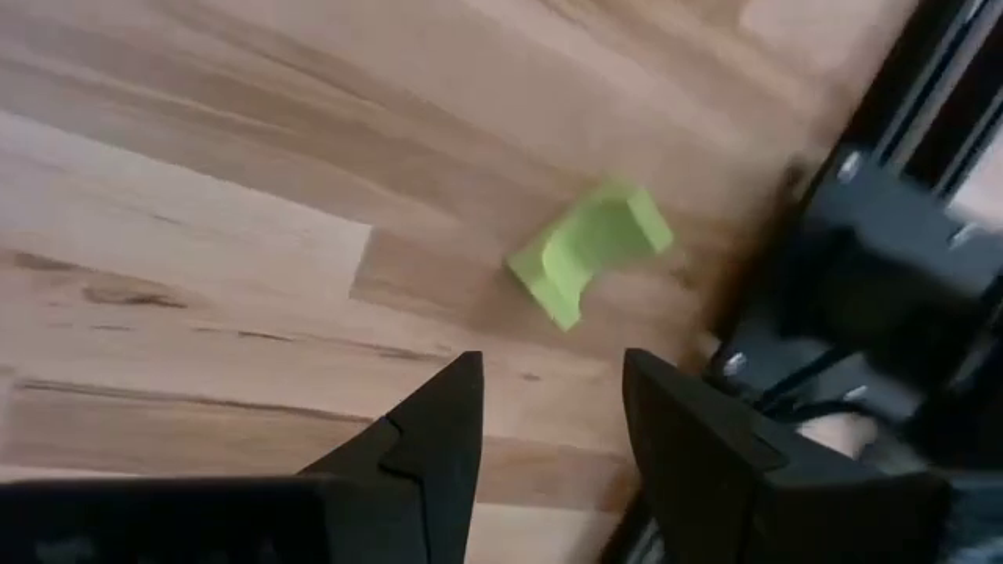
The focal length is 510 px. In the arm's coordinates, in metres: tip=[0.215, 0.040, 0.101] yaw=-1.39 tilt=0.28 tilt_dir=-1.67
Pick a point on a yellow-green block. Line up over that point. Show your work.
Yellow-green block: pixel (591, 248)
Spot straight below the gripper: (463, 214)
Offset right in the image ≈ 0.054 m
Offset up in the image ≈ -0.016 m
Image right, in the arm's axes = (cos(yaw), sin(yaw)) = (cos(-1.39), sin(-1.39)) = (0.180, -0.984)
Image up, in the arm's axes = (-sin(yaw), cos(yaw)) = (0.984, 0.180)
Move = offset right * image right + offset up * image up = 0.054 * (0.180, -0.984) + (-0.016) * (0.984, 0.180) = (-0.006, -0.056) m
Target = tip + move = (0.215, 0.040) + (-0.006, -0.056) = (0.209, -0.016) m
Length of the move = sqrt((-0.006)^2 + (-0.056)^2) = 0.056 m
Lined up already (within 0.02 m)? 0.056 >= 0.02, so no
